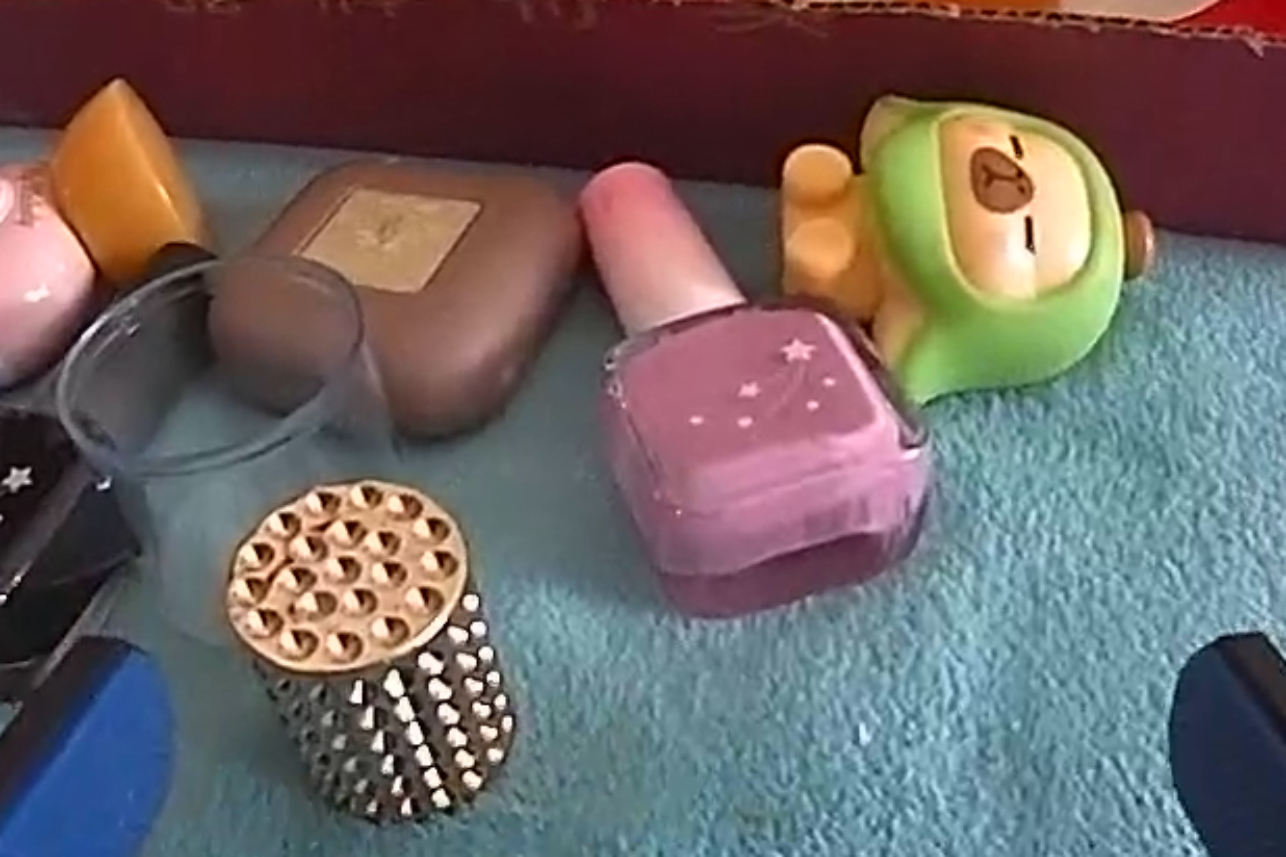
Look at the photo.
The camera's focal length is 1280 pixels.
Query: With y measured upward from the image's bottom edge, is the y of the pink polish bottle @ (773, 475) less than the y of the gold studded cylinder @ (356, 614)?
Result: no
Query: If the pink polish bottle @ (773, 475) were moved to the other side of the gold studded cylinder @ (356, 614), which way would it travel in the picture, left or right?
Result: left
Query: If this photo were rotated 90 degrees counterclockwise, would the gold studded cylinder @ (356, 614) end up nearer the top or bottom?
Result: bottom
